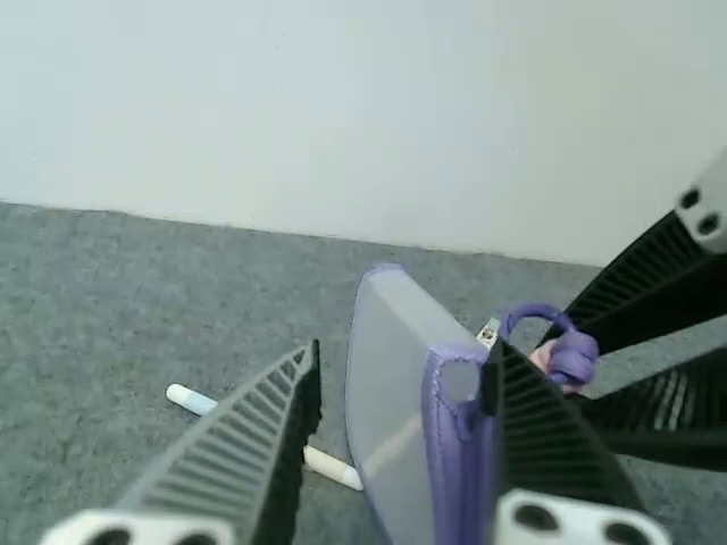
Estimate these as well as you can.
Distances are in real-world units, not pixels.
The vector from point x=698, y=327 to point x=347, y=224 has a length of 41.2 centimeters.
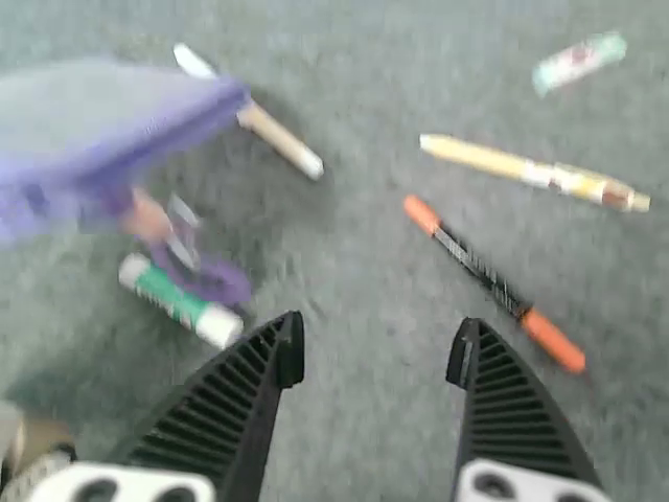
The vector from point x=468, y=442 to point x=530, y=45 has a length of 31.4 centimeters.
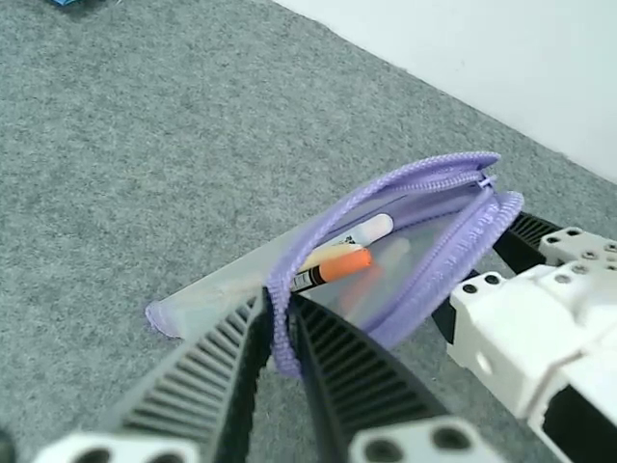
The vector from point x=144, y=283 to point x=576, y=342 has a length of 25.6 centimeters.
